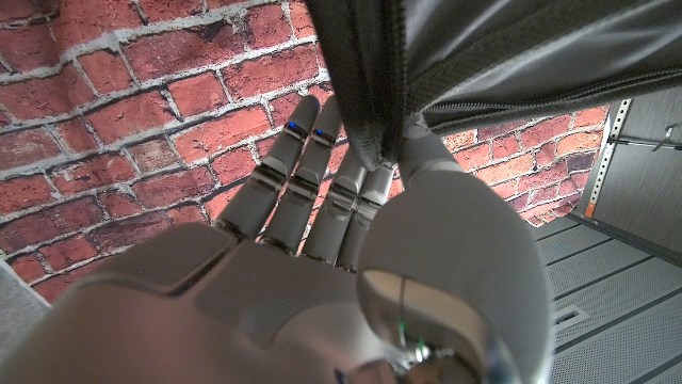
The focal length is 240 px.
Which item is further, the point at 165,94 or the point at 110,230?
the point at 110,230

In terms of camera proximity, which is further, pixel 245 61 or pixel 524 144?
pixel 524 144

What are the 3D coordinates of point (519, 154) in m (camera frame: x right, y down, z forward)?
(0.531, -0.130, 0.722)

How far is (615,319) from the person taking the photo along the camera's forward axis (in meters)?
1.22

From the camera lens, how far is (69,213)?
1.689 feet

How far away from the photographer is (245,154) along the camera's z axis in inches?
20.39

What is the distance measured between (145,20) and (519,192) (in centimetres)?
100.3

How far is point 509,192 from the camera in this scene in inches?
30.08

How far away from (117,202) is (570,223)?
2584 mm

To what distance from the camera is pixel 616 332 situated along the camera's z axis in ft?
3.84

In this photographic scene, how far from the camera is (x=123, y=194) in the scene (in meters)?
0.51

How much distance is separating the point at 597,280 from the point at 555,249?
0.890 feet

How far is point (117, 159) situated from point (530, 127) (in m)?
1.04

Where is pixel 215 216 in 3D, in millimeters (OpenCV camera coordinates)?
(-289, 32, 530)

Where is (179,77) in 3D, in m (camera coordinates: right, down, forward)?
(-0.296, -0.203, 0.424)

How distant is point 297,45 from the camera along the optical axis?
0.48 m

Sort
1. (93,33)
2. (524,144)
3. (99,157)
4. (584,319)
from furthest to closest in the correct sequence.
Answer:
(584,319), (524,144), (99,157), (93,33)

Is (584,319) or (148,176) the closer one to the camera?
(148,176)

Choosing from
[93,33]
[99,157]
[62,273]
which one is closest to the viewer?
[93,33]

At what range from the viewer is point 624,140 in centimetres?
150.3

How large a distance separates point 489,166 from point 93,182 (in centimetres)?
99.4

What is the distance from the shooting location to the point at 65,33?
38.1 centimetres

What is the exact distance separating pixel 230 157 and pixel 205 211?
0.13 m
